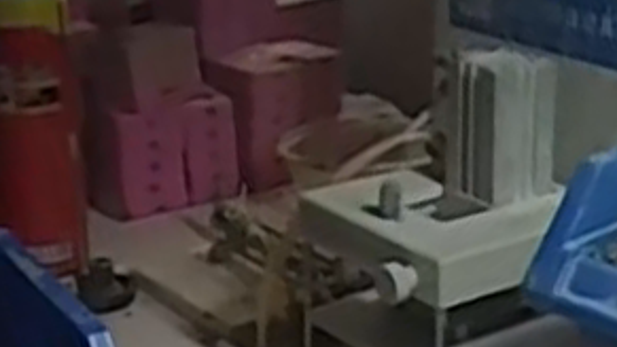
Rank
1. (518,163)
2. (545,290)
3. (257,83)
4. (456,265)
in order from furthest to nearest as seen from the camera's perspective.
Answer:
(257,83) > (518,163) > (456,265) > (545,290)

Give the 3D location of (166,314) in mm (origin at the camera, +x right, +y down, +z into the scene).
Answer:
(-96, 96, 925)

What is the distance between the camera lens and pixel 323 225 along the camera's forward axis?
768 millimetres

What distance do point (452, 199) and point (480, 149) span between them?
4.2 cm

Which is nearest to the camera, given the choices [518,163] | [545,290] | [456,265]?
[545,290]

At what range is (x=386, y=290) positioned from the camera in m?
0.66

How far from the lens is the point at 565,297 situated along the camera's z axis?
53.7 cm

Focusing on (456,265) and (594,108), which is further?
(594,108)

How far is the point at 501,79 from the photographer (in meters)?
0.69

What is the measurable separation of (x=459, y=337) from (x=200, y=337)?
24.9 centimetres

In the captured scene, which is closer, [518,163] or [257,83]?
[518,163]

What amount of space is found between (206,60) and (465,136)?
0.45 m

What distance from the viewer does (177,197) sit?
1136 mm

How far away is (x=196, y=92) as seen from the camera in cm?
111.3

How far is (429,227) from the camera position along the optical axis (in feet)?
2.34

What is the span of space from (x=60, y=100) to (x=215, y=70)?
0.669 ft

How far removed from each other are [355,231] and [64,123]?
0.27 metres

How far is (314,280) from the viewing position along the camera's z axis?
0.82 meters

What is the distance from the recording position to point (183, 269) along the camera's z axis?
39.78 inches

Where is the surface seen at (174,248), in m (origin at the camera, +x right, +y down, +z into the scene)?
(-0.101, 0.058, 1.035)

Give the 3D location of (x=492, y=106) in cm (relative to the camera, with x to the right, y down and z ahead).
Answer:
(9.7, -3.5, 69.7)

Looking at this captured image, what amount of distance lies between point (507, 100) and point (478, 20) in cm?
9.7

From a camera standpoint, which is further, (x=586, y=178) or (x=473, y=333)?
(x=473, y=333)
